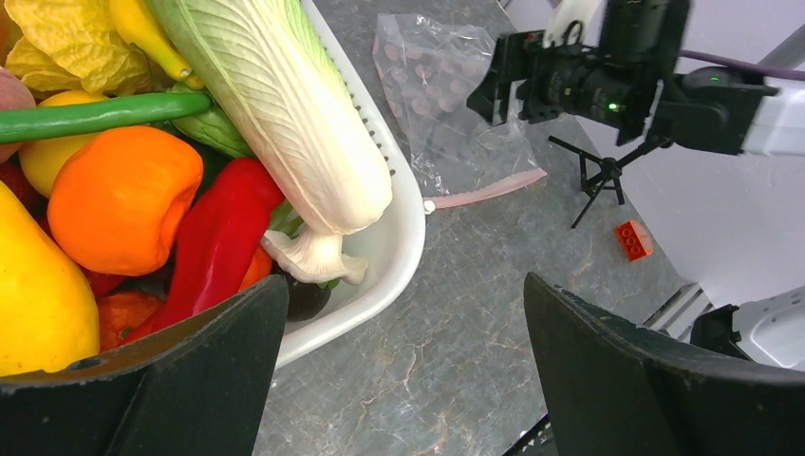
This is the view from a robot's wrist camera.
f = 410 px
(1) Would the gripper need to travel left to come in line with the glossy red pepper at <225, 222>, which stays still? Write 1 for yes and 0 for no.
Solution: 1
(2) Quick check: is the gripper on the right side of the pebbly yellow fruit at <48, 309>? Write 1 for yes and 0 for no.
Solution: 1
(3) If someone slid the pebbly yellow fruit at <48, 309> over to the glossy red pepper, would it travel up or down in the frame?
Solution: Up.
